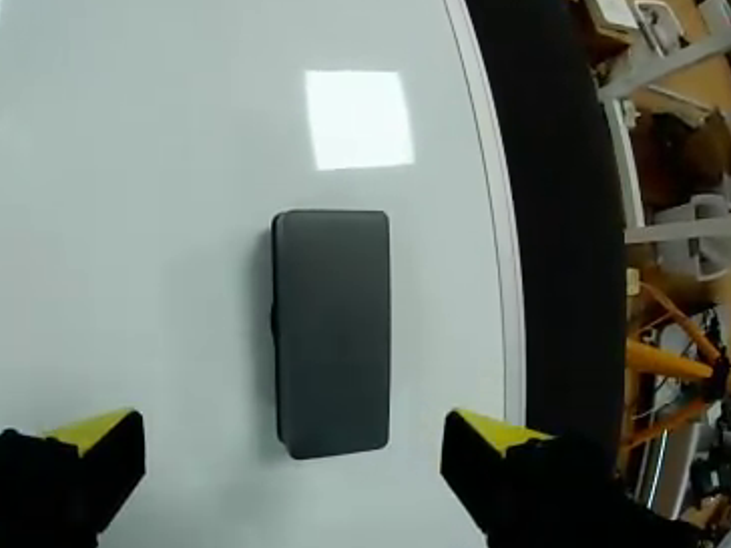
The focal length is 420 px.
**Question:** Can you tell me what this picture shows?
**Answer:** A dark grey rectangular case lies on a glossy white surface between two black-and-yellow gripper fingers, with a cluttered room visible off to the right.

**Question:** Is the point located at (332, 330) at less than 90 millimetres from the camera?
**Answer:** No.

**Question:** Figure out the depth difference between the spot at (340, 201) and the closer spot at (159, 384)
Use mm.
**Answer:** 30 millimetres.

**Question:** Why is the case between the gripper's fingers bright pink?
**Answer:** It isn't pink; the case is dark grey.

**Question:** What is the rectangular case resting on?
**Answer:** The case is resting on a glossy white surface.

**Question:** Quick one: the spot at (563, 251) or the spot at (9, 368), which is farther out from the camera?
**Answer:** The spot at (563, 251).

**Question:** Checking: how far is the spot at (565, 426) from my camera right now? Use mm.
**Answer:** 270 millimetres.

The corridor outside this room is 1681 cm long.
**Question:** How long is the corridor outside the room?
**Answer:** The corridor is 1681 cm long.

